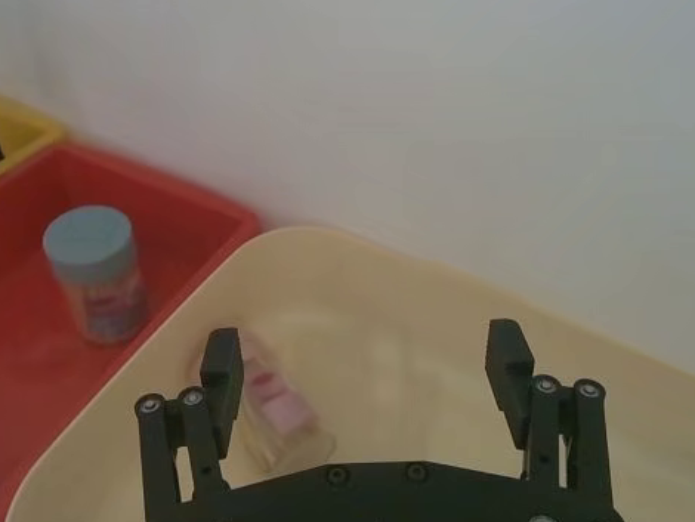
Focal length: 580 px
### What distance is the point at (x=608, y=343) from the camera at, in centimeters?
32.5 centimeters

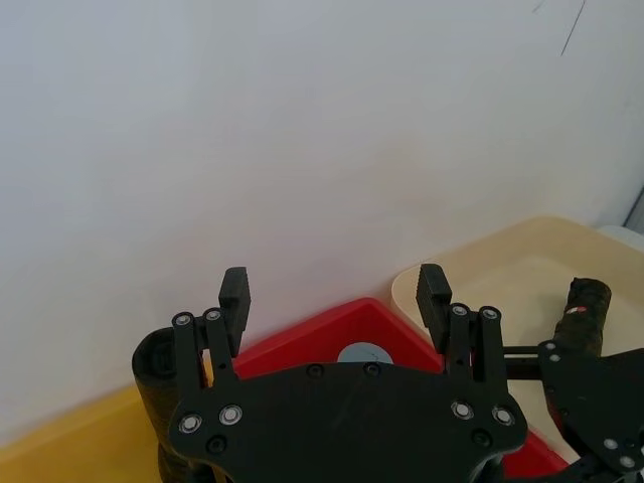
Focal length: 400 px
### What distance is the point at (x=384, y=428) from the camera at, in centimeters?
10.3 centimeters

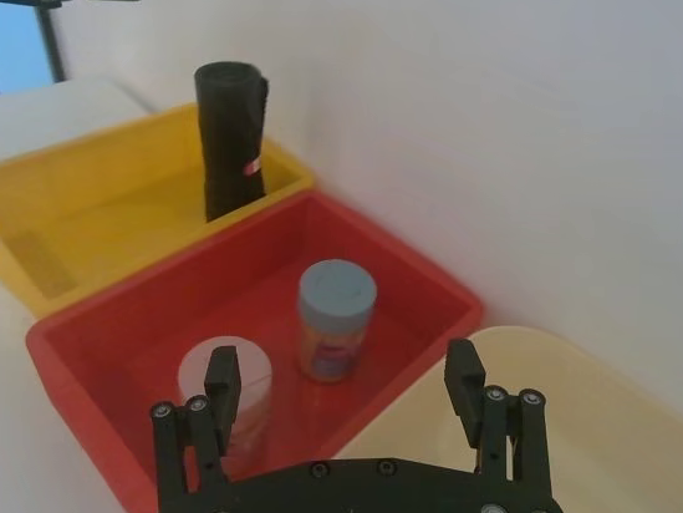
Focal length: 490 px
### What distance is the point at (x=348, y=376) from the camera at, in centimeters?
35.6 centimeters

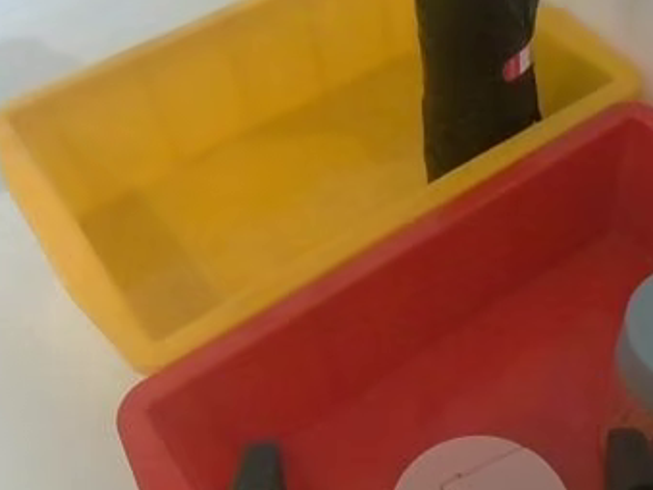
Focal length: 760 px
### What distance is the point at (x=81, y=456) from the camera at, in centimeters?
32.0 centimeters

